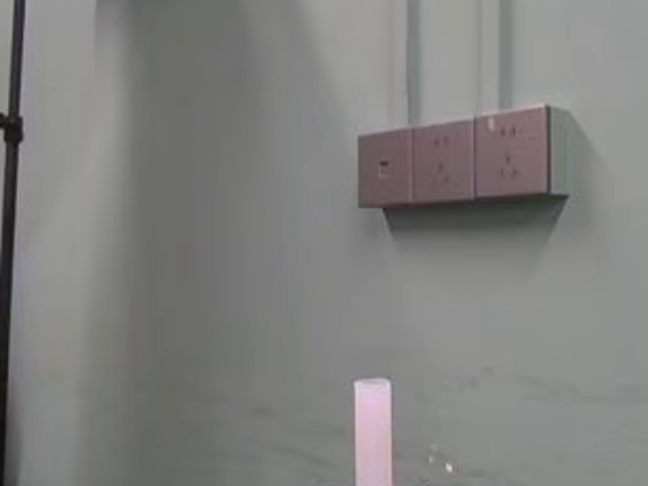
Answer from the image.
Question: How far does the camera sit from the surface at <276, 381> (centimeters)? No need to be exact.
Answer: 115 cm

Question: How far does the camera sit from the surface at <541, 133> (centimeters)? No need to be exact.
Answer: 78 cm

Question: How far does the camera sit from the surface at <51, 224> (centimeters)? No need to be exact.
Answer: 173 cm

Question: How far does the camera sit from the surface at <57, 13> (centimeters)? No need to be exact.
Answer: 173 cm

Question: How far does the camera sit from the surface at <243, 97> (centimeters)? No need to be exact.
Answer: 122 cm

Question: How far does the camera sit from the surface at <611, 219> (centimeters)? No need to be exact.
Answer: 77 cm

